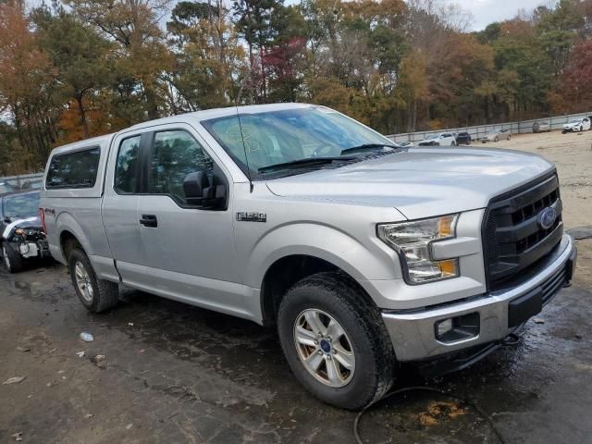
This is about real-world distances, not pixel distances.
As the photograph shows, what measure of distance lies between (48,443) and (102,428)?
0.32 meters

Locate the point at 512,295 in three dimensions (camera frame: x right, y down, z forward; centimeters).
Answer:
(115, 39, 267)

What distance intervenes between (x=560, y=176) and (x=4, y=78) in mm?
29355

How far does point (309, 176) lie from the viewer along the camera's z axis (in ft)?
10.8

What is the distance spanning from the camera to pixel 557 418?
2848mm

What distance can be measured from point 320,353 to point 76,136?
33.8 metres

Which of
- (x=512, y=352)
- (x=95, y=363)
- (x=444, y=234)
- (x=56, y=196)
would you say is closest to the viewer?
(x=444, y=234)

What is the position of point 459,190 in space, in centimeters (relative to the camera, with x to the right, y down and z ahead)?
(87, -17, 268)

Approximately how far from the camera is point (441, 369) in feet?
9.20

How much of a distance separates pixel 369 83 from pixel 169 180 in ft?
169

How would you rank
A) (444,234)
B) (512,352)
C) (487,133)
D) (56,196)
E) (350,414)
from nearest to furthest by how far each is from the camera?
(444,234) < (350,414) < (512,352) < (56,196) < (487,133)

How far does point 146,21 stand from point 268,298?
35639mm

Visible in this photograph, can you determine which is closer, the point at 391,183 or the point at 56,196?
the point at 391,183

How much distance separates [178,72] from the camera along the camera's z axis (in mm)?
35219

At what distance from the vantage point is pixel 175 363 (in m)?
4.15

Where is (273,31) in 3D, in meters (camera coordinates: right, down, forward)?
(-1.99, -16.69, 44.19)

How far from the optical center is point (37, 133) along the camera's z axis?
38375 millimetres

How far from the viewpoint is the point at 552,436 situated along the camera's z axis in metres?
2.70

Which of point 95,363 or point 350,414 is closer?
point 350,414

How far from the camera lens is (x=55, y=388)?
399 cm

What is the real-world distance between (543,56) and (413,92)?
24.9 meters

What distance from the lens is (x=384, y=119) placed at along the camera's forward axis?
6216 centimetres
